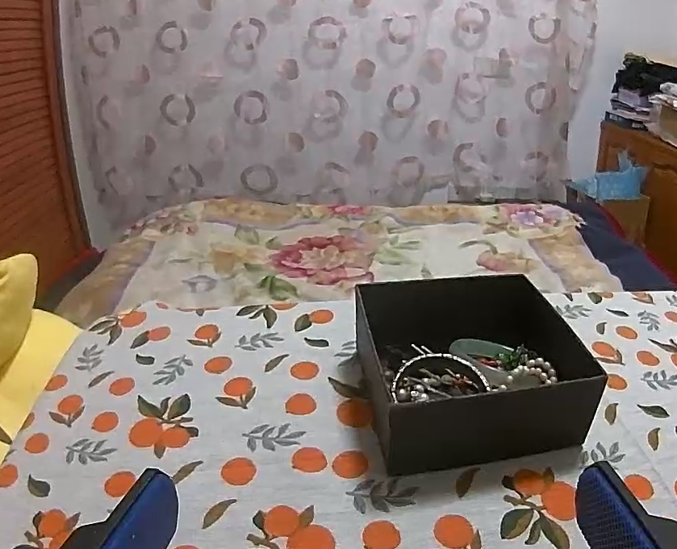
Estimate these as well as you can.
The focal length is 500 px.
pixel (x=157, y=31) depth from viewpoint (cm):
187
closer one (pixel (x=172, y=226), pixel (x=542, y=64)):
pixel (x=172, y=226)
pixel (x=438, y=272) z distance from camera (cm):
114
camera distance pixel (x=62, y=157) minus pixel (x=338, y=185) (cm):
-108
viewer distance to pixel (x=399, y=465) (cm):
26
